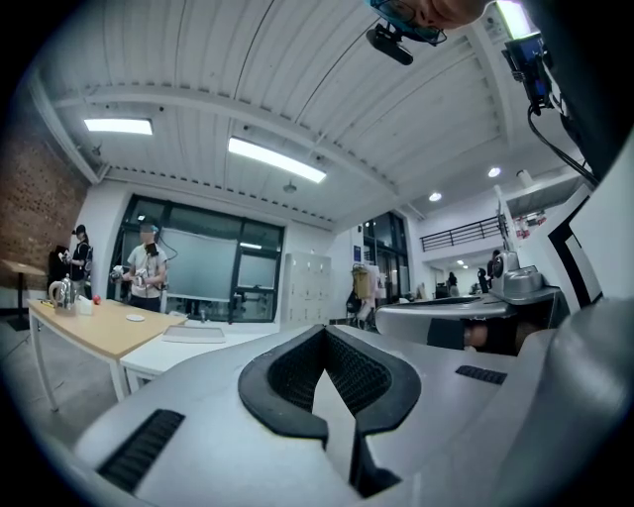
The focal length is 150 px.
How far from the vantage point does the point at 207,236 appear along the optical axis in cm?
259.4

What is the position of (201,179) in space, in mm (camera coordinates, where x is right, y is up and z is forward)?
(-2199, 1317, 2147)

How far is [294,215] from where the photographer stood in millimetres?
3291

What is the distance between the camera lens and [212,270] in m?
2.517

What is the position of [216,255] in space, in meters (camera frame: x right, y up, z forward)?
(-2.091, -0.089, 2.612)

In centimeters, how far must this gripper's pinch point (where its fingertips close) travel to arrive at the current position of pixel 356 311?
347.1

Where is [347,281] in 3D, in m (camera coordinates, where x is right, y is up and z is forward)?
(0.659, -0.788, 3.815)

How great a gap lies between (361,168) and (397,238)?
18.105 feet

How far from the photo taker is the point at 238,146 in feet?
4.095

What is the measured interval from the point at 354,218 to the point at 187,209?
142.09 inches

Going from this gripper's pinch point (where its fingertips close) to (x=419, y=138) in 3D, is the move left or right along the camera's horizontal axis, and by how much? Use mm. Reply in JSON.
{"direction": "right", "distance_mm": 1190}

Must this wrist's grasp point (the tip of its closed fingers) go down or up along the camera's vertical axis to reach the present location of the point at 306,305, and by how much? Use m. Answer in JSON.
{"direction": "down", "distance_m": 0.947}

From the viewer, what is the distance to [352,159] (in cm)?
175.7

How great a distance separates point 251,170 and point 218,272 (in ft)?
6.530

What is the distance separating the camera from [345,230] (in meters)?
3.586

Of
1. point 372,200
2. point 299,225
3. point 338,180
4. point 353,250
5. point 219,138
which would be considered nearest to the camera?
point 219,138

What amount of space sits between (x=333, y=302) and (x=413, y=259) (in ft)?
16.299

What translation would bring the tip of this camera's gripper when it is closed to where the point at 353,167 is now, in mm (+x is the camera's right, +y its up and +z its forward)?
(399, 1147, 1671)

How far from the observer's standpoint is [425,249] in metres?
6.907

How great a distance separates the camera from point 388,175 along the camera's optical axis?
2.103m

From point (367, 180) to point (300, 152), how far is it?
1.148 meters

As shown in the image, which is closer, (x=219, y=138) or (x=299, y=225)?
(x=219, y=138)

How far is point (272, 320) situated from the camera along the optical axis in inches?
118.24

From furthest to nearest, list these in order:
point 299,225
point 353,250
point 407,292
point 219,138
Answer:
1. point 407,292
2. point 353,250
3. point 299,225
4. point 219,138

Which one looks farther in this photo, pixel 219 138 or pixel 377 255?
pixel 377 255

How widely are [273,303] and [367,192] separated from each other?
2.951 m

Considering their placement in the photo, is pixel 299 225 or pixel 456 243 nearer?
pixel 299 225
